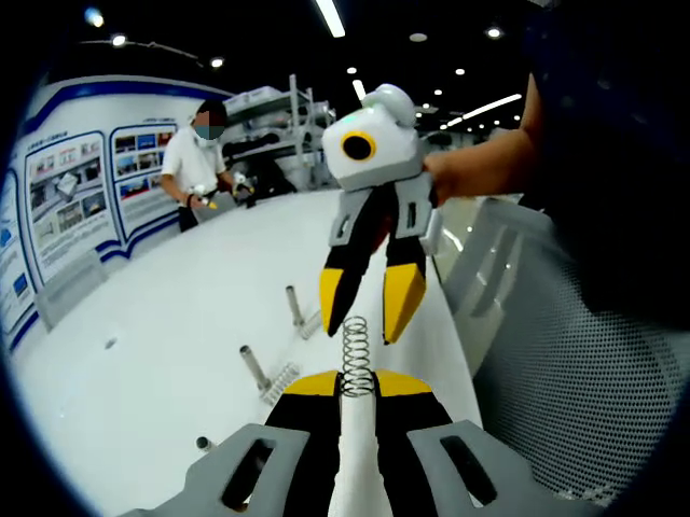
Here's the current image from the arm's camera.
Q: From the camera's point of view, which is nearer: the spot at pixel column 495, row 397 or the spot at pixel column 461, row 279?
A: It looks like the spot at pixel column 495, row 397 is nearer.
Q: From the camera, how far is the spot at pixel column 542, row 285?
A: Approximately 17.0 cm.
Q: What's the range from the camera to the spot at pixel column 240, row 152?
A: Depth: 202.6 cm.
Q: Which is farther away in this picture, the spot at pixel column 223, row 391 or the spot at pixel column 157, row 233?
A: The spot at pixel column 157, row 233.
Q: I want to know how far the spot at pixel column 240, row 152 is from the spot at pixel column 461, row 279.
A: My estimate is 249.5 cm.
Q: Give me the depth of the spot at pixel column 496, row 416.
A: That's 15.4 cm.
